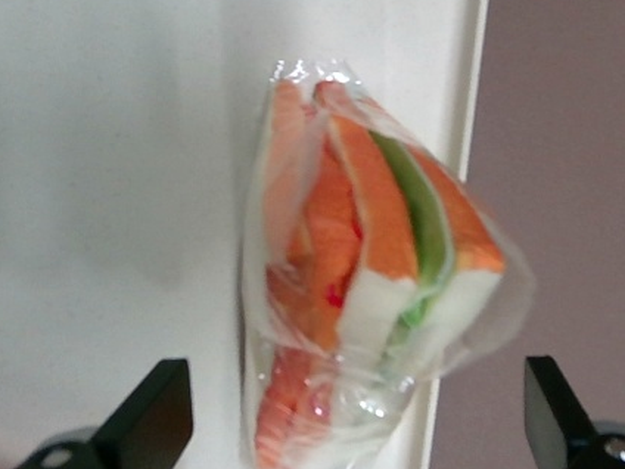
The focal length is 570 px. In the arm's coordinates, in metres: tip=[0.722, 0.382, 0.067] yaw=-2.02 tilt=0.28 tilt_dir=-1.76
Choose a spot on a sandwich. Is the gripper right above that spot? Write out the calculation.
Sandwich: at (361, 300)
Going straight down, the gripper lands at: (362, 362)
Offset right in the picture ≈ -0.005 m
Offset up in the picture ≈ 0.026 m
Picture right, in the arm's axes = (cos(yaw), sin(yaw)) = (cos(-2.02), sin(-2.02)) = (-0.434, -0.901)
Picture up, in the arm's axes = (-sin(yaw), cos(yaw)) = (0.901, -0.434)
Move = offset right × picture right + offset up × picture up = -0.005 × (-0.434, -0.901) + 0.026 × (0.901, -0.434) = (0.026, -0.007) m
Goal = tip + move = (0.722, 0.382) + (0.026, -0.007) = (0.748, 0.375) m
Distance to move = √(0.026² + (-0.007)²) = 0.027 m
Lined up (within 0.02 m)? 0.027 ≥ 0.02, so no
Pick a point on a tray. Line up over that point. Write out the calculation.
Tray: at (99, 33)
Going straight down, the gripper lands at: (362, 362)
Offset right in the picture ≈ -0.077 m
Offset up in the picture ≈ 0.100 m
Picture right, in the arm's axes = (cos(yaw), sin(yaw)) = (cos(-2.02), sin(-2.02)) = (-0.434, -0.901)
Picture up, in the arm's axes = (-sin(yaw), cos(yaw)) = (0.901, -0.434)
Move = offset right × picture right + offset up × picture up = -0.077 × (-0.434, -0.901) + 0.100 × (0.901, -0.434) = (0.124, 0.026) m
Goal = tip + move = (0.722, 0.382) + (0.124, 0.026) = (0.846, 0.408) m
Distance to move = √(0.124² + 0.026²) = 0.127 m
Lined up before moving (within 0.02 m)? 0.127 ≥ 0.02, so no
